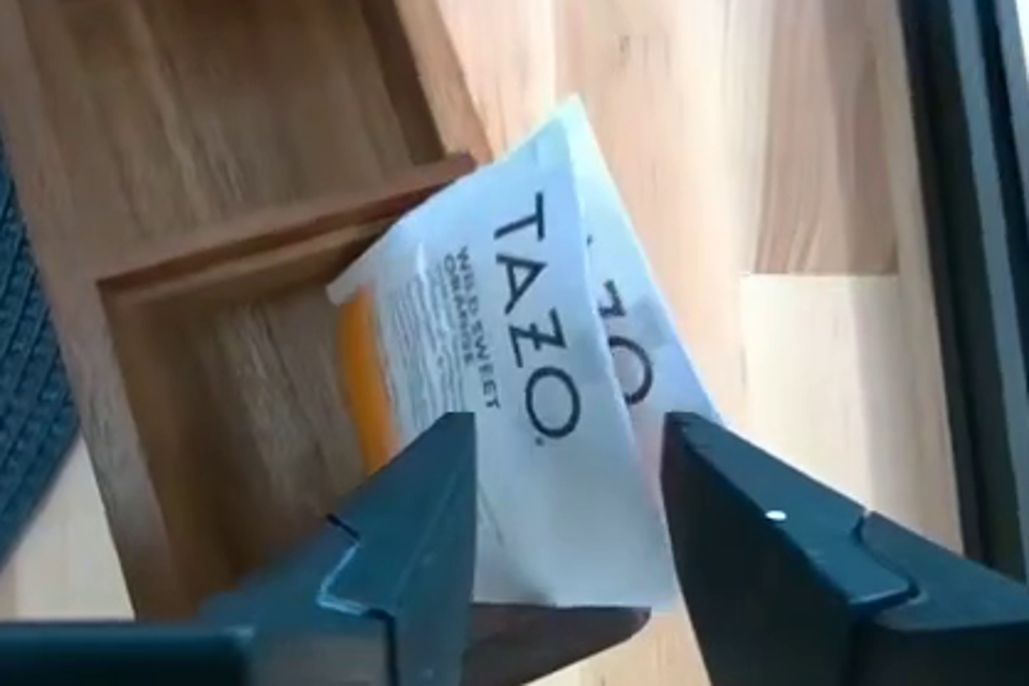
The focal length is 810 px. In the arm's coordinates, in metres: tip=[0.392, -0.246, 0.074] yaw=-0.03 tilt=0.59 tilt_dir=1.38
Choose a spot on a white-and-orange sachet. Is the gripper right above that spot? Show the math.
White-and-orange sachet: pixel (512, 383)
Spot straight below the gripper: (585, 460)
Offset right in the picture: about -0.009 m
Offset up in the picture: about 0.012 m
Picture right, in the arm's axes = (cos(yaw), sin(yaw)) = (cos(-0.03), sin(-0.03)) = (1.000, -0.030)
Picture up, in the arm's axes = (-sin(yaw), cos(yaw)) = (0.030, 1.000)
Move = offset right * picture right + offset up * picture up = -0.009 * (1.000, -0.030) + 0.012 * (0.030, 1.000) = (-0.009, 0.012) m
Target = tip + move = (0.392, -0.246) + (-0.009, 0.012) = (0.383, -0.234) m
Distance to move = sqrt((-0.009)^2 + 0.012^2) = 0.015 m
Lined up (within 0.02 m)? 0.015 < 0.02, so yes
